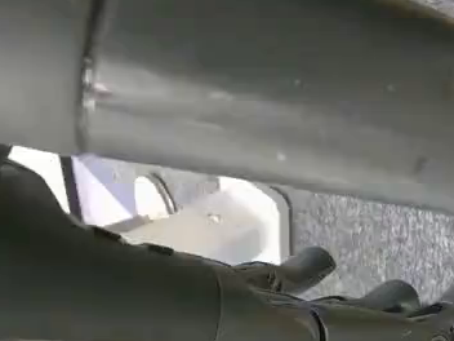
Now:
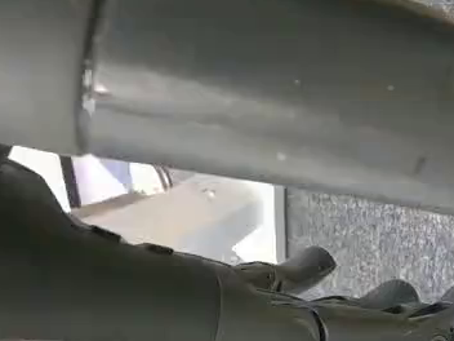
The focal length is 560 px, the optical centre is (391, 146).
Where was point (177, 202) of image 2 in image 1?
[182, 224]
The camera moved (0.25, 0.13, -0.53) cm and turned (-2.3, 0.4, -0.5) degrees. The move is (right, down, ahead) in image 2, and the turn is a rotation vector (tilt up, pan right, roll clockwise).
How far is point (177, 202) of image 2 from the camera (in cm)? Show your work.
Match in image 1: (182, 224)
Lens distortion: small
With the camera's turn undone = (182, 224) rotated by (2.3, -0.4, 0.5) degrees = (178, 200)
Disparity in y = 200 - 202 = -2 px, too small to triangulate
Depth by eye ~ 131.3 cm
